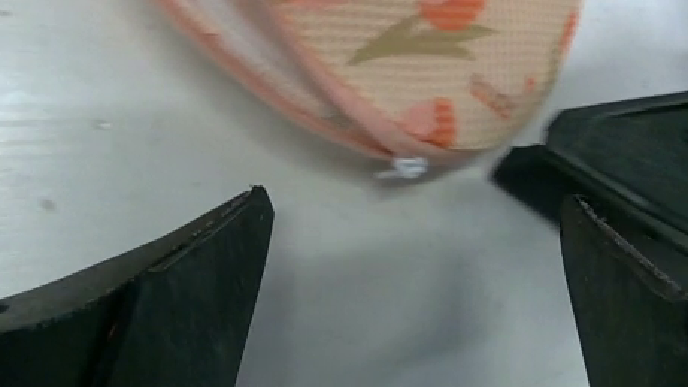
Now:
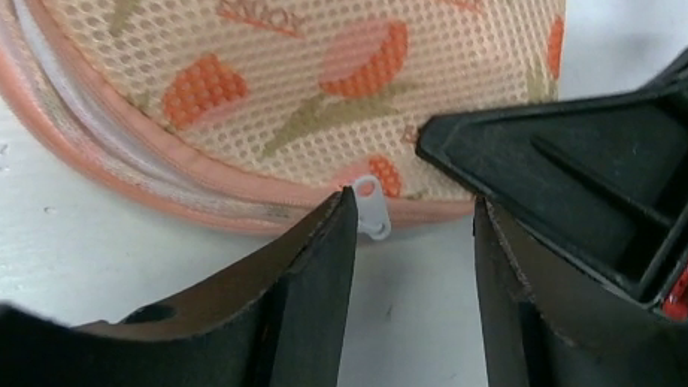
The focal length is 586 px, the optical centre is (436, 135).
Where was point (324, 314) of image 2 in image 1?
on the gripper
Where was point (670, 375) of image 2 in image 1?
on the gripper
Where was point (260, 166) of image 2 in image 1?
moved
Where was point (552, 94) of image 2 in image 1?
moved
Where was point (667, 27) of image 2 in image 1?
out of view
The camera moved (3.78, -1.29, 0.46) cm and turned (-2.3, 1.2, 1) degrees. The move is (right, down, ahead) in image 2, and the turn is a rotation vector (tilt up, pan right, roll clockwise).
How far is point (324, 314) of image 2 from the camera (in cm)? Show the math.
Match in image 1: it moves with the camera, so can't triangulate
Depth ≈ 11.1 cm
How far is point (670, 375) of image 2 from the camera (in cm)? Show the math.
Match in image 1: it moves with the camera, so can't triangulate
Depth ≈ 3.4 cm
